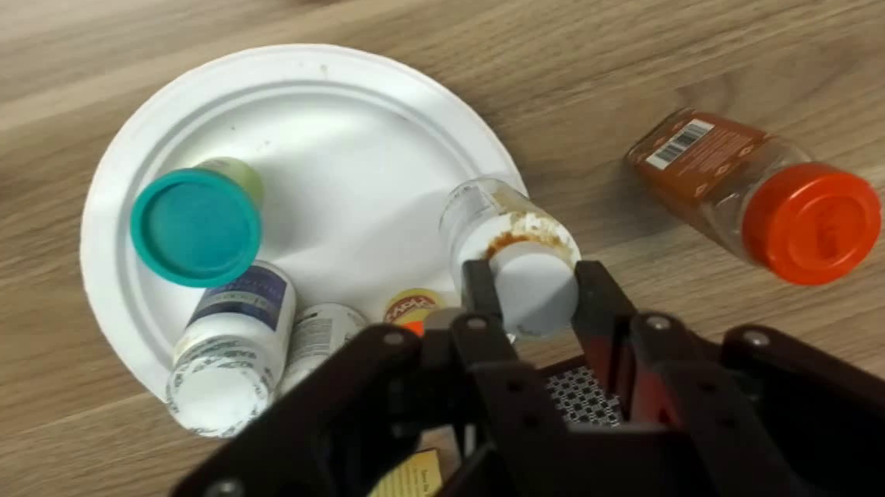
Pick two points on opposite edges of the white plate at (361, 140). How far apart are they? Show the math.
Physical size ~ 13.5 cm
Edge pixels: (240, 52), (326, 301)
Size in the image = sqrt((326 - 240)**2 + (301 - 52)**2) = 263 px
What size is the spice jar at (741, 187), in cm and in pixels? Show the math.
Physical size ~ 11.2 cm
Edge pixels: (643, 137), (868, 252)
Size in the image = sqrt((868 - 643)**2 + (252 - 137)**2) = 253 px
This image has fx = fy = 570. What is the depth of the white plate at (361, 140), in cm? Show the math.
Depth = focal length * physical size / size in the image = 570 * 13.5 / 263 = 29.3 cm
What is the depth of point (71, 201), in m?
0.278
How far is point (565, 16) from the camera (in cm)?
27.2
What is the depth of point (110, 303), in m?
0.281
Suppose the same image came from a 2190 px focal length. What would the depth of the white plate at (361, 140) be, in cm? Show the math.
Depth = focal length * physical size / size in the image = 2190 * 13.5 / 263 = 112.4 cm
